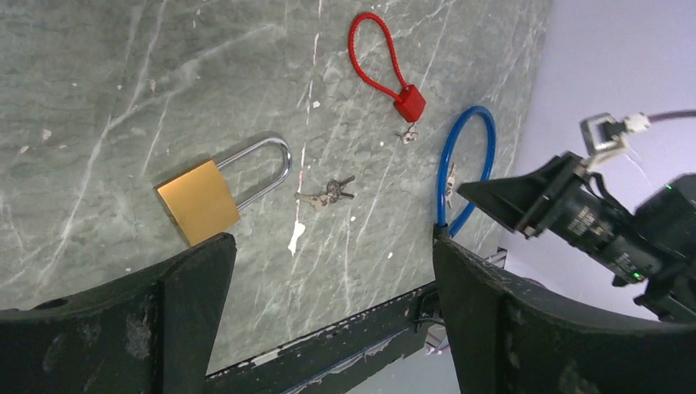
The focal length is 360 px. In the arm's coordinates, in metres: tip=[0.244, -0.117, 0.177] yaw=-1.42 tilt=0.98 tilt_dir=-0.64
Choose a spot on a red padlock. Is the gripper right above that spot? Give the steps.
Red padlock: at (409, 104)
Where the gripper would land: (182, 183)
Offset right in the image ≈ 0.261 m
Offset up in the image ≈ 0.055 m
Image right, in the arm's axes = (cos(yaw), sin(yaw)) = (cos(-1.42), sin(-1.42)) = (0.150, -0.989)
Image up, in the arm's axes = (-sin(yaw), cos(yaw)) = (0.989, 0.150)
Move = offset right × image right + offset up × image up = 0.261 × (0.150, -0.989) + 0.055 × (0.989, 0.150) = (0.094, -0.250) m
New position = tip + move = (0.244, -0.117) + (0.094, -0.250) = (0.338, -0.367) m
Length of the move = √(0.094² + (-0.250)²) = 0.267 m
Lined up (within 0.02 m)? 0.267 ≥ 0.02, so no
